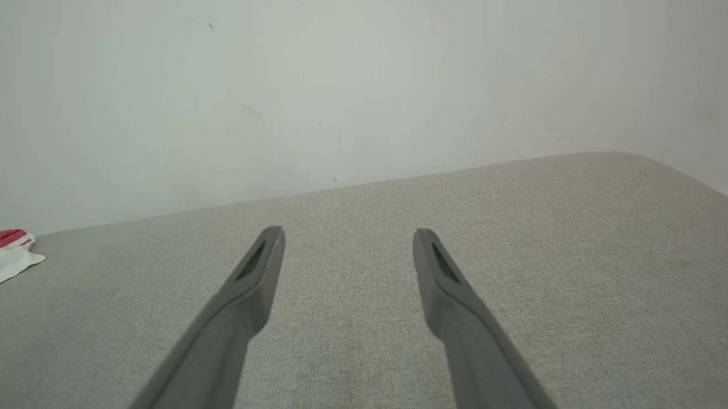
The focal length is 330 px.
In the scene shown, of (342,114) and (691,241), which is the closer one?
(691,241)

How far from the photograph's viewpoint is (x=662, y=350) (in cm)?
18.1

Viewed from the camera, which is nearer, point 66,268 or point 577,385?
point 577,385

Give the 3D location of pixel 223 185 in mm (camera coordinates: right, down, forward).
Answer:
(-304, -40, 695)

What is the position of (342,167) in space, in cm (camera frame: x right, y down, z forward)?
(-4.5, -7.6, 67.5)

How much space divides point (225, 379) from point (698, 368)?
23.2 cm

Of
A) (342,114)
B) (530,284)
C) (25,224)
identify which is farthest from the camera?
(25,224)

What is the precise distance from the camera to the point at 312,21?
0.532 meters

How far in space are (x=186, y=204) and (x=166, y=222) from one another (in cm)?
33.0

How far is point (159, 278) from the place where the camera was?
29.8 centimetres

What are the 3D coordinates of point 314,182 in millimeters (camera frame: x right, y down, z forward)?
(-106, -47, 690)

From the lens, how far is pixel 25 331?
0.268 meters

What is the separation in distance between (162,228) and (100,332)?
170 mm

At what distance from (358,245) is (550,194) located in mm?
196

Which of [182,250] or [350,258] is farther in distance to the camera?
[182,250]

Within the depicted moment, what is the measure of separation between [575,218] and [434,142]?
1.258 feet

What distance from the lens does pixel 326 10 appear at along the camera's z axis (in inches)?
20.60

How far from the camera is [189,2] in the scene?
0.513 m

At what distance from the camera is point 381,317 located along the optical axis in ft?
0.732

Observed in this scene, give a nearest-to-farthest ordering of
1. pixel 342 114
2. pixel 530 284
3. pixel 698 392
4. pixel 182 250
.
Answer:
pixel 698 392, pixel 530 284, pixel 182 250, pixel 342 114

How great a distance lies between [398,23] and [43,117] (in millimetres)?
722

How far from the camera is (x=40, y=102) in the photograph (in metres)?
0.600

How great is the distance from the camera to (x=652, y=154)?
25.82 inches
